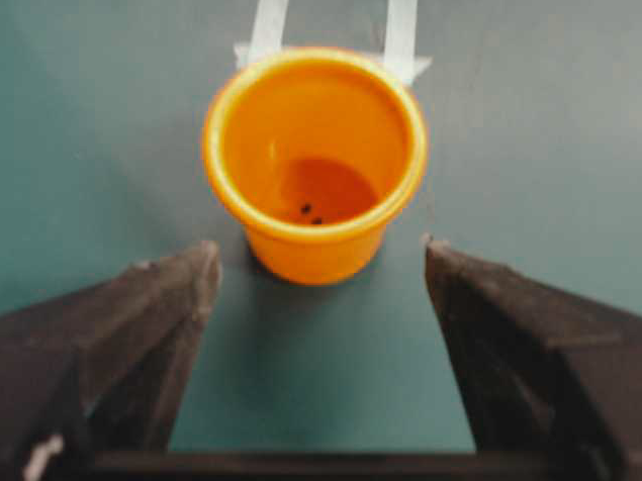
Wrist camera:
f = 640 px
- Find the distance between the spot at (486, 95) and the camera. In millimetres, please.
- Looks like 238mm.
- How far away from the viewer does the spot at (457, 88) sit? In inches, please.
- The spot at (457, 88) sits about 9.4in away.
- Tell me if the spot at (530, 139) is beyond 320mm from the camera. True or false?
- false
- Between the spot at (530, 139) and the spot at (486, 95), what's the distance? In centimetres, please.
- roughly 2.4cm
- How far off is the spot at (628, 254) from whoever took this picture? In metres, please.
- 0.209m or so.
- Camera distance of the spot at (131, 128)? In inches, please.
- 9.0in from the camera.
